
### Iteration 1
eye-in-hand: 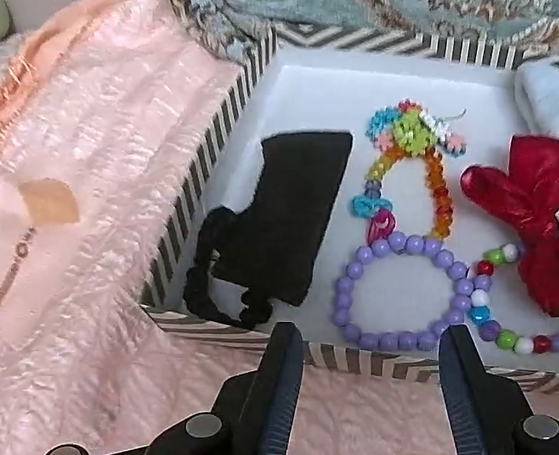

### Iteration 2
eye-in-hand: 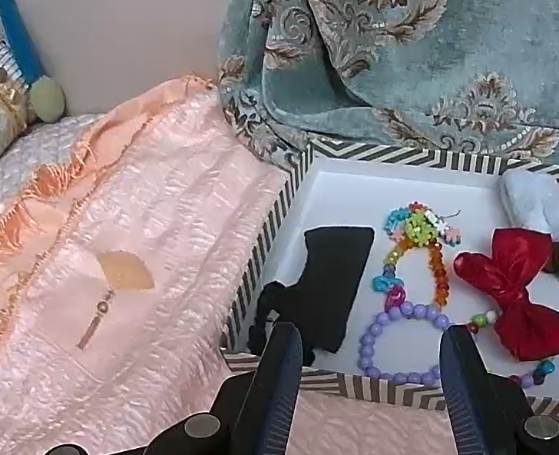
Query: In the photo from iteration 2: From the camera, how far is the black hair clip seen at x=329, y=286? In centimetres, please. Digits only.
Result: 31.1
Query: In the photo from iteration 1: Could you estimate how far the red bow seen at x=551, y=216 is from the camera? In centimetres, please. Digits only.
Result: 21.2
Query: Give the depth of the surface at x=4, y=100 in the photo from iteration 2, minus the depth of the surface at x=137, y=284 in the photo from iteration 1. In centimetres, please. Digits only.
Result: 39.3
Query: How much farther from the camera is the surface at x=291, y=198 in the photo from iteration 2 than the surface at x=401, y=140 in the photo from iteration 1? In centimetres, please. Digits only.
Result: 12.4
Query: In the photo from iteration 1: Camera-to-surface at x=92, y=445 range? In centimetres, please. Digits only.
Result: 19.6
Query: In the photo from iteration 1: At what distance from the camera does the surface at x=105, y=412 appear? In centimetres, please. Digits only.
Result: 20.6
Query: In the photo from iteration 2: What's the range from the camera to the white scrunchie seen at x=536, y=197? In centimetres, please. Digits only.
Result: 33.0
